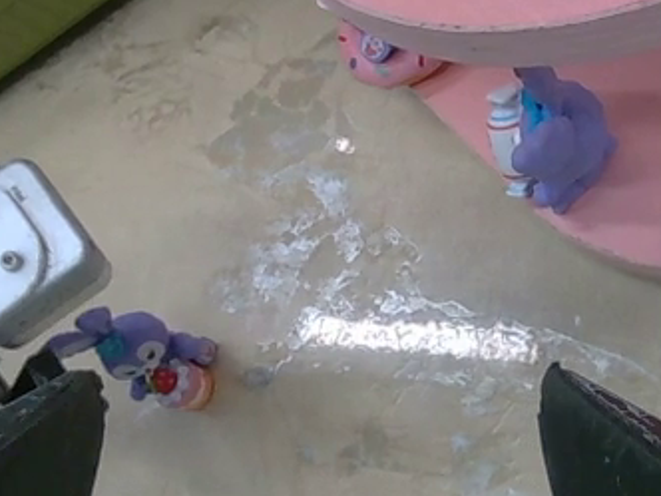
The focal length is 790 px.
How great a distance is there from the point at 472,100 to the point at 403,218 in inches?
2.56

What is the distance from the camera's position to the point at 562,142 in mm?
234

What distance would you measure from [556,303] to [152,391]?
20.1cm

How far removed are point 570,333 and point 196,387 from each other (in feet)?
0.599

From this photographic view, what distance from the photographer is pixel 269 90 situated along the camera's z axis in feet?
1.450

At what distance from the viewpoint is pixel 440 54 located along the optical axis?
16.5 centimetres

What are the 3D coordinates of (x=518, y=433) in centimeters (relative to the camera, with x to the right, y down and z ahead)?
(7.6, 7.5, 31.5)

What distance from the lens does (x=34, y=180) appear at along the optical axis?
21.9 cm

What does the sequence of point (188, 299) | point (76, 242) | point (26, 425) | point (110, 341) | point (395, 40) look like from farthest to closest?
point (188, 299) → point (110, 341) → point (76, 242) → point (395, 40) → point (26, 425)

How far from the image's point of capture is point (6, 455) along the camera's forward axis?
10.2 cm

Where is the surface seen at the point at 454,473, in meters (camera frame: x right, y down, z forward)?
(0.052, 0.094, 0.324)

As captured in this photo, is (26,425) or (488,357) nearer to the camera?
(26,425)

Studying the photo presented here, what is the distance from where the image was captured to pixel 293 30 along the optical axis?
0.446 m

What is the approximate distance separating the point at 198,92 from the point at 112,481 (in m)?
0.229

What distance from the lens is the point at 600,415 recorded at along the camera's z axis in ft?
0.381

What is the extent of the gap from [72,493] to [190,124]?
1.182 feet

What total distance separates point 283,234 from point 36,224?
199 millimetres

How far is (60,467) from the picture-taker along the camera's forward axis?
0.123 meters

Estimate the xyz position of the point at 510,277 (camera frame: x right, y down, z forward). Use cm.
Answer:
(7.7, 1.3, 33.7)

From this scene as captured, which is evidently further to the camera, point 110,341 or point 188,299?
point 188,299

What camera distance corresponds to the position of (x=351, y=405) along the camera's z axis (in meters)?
0.358

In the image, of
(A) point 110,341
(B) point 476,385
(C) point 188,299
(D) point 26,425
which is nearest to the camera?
(D) point 26,425
